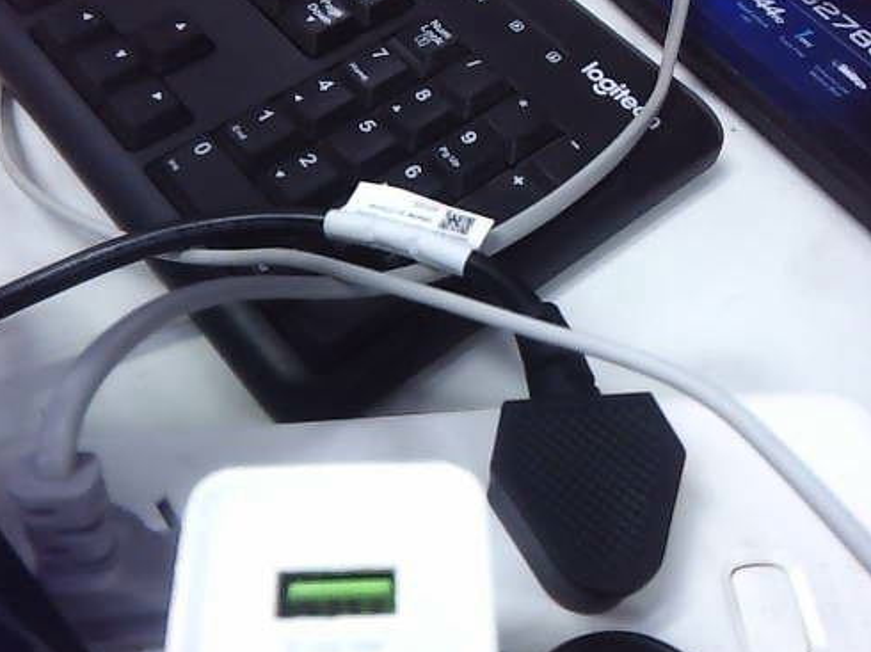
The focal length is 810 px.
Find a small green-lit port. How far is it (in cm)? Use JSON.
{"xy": [333, 594], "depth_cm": 8.2}
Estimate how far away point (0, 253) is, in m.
0.21
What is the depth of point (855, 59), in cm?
25.1
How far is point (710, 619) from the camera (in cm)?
14.5
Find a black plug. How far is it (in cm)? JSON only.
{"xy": [587, 491], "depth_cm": 13.9}
